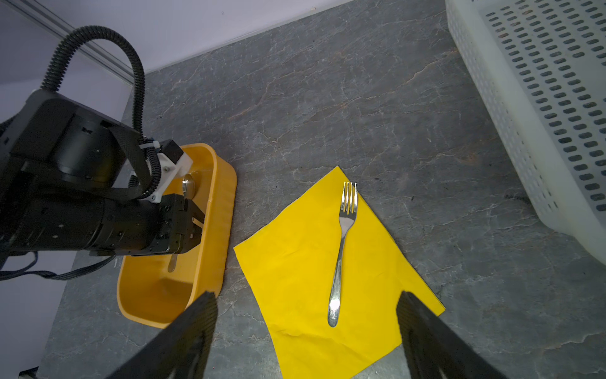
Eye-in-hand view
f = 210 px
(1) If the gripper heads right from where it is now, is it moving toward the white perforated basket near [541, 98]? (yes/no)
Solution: yes
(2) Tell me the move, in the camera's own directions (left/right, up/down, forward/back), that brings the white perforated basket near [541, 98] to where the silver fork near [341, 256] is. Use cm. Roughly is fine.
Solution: 22 cm left, 17 cm down, 3 cm forward
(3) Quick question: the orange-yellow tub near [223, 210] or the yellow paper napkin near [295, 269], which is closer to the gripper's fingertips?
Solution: the yellow paper napkin
